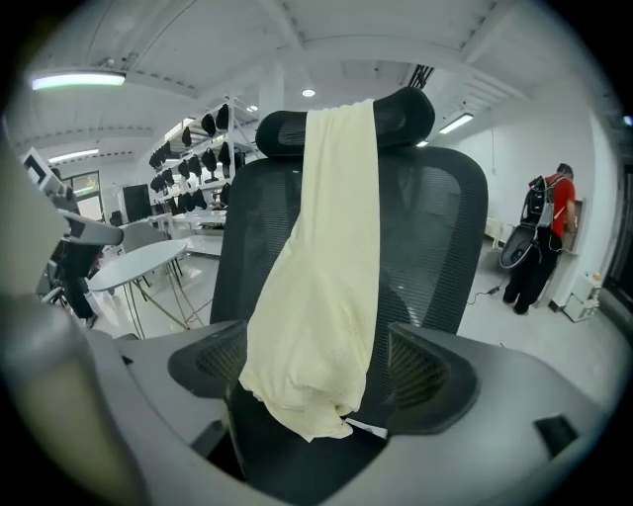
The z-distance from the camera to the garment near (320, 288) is 18.2 cm.
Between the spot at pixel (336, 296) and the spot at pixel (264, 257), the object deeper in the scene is the spot at pixel (264, 257).
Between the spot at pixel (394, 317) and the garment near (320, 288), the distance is 11.6 cm.
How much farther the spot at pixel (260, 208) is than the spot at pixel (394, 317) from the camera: 11.0 cm.
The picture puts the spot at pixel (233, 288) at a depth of 27.6 cm.
